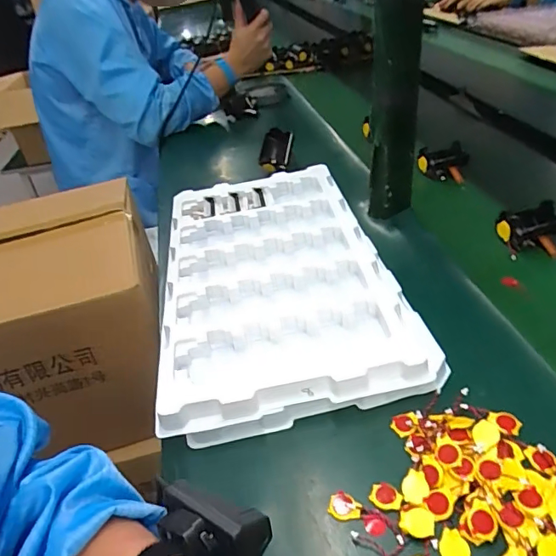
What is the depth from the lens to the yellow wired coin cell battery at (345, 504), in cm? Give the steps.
Edge pixels: (328, 507), (363, 507)
True size across the view ≈ 2.7 cm
Apparent size = 363 - 328 = 35 px
Focal length ≈ 480 px
Distance from the camera = focal length · true size / apparent size = 480 · 2.7 / 35 = 37.0 cm
